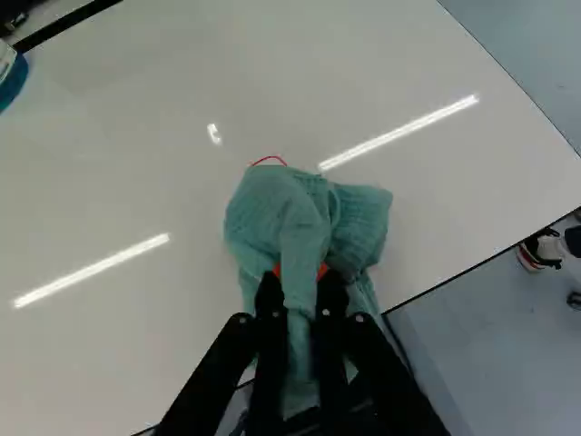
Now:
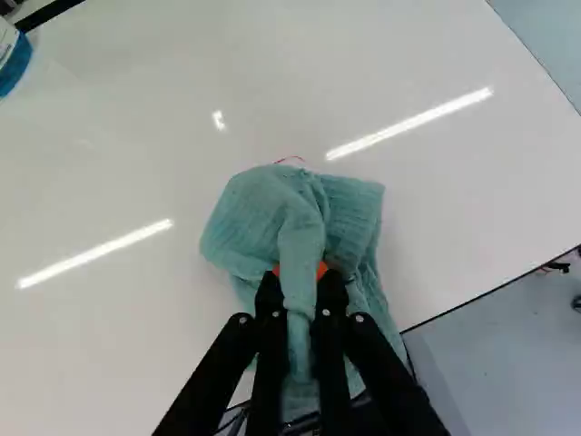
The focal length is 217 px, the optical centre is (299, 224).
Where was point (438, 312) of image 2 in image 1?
[410, 296]
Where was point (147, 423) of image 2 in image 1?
[132, 418]
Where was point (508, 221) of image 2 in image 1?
[473, 208]
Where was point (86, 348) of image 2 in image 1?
[75, 346]
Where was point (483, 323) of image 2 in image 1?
[480, 323]
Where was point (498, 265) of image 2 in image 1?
[466, 249]
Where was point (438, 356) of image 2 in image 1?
[437, 359]
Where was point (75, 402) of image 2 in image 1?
[63, 400]
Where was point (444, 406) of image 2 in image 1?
[446, 411]
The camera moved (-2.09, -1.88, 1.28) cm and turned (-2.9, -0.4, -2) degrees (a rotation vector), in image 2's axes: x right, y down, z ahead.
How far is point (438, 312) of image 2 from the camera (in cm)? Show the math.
Match in image 1: (410, 296)
Lens distortion: small
With the camera's turn undone = (410, 296) rotated by (2.9, 0.4, 2) degrees = (408, 288)
Parallax in x = 408 - 438 = -30 px
Pixels from centre = 408 - 299 = 109 px
Depth = (focal length × move right - pixels from centre × move ahead) / parallax = (217 × (-2.09) - 109 × 1.28) / (-30) = (-453.53 - 139.52) / (-30) = -593.05 / (-30) = 19.8 cm
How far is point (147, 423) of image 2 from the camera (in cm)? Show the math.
Match in image 1: (132, 418)
Lens distortion: too large to triangulate
Depth by eye ≈ 19.8 cm
